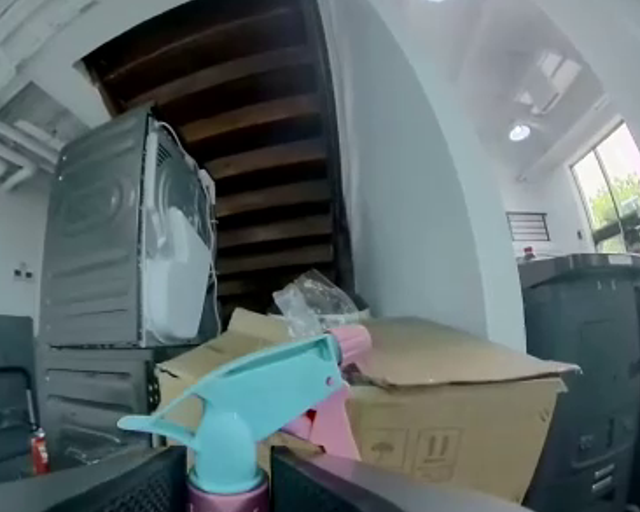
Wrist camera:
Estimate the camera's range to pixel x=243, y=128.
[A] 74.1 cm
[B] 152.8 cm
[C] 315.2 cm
B
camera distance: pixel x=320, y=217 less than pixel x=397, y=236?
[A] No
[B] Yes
A
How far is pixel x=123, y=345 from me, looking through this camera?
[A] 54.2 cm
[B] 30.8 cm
A
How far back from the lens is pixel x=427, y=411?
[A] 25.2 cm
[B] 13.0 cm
A
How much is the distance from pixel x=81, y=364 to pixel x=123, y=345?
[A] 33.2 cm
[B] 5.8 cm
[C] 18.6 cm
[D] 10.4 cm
C
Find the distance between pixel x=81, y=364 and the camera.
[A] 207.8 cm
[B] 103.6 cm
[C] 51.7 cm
C
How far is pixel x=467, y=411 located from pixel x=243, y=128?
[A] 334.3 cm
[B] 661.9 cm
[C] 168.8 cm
C
